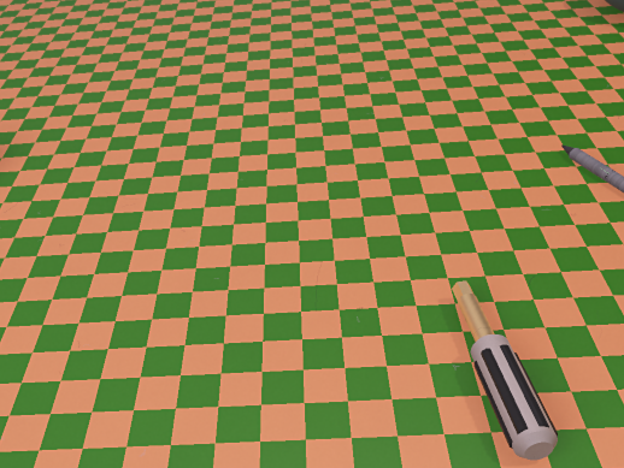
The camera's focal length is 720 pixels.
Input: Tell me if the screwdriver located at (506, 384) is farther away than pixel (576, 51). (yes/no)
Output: No
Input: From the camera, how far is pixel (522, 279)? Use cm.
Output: 37.5 centimeters
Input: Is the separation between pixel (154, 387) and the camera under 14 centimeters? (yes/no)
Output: No
